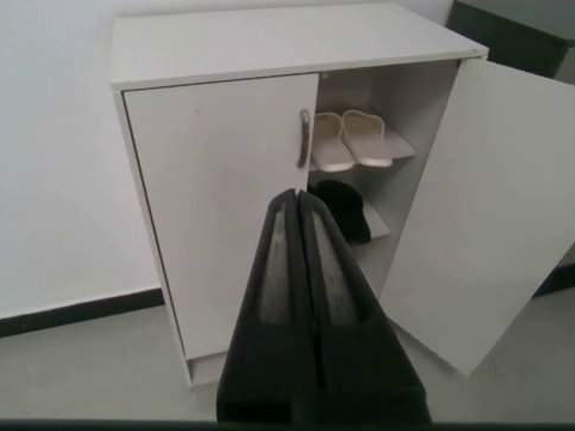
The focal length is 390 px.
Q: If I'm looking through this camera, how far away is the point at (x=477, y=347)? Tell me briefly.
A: Maybe 34.7 inches.
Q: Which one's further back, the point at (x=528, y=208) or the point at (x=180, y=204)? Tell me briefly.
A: Probably the point at (x=528, y=208).
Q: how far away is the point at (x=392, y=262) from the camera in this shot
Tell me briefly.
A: About 36.9 inches.
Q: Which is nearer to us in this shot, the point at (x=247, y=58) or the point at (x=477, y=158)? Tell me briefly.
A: Should be the point at (x=247, y=58).
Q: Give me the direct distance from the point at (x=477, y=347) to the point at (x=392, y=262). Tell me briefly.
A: Roughly 10.0 inches in a straight line.
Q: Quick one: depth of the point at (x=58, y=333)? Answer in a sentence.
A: I'd estimate 41.6 inches.
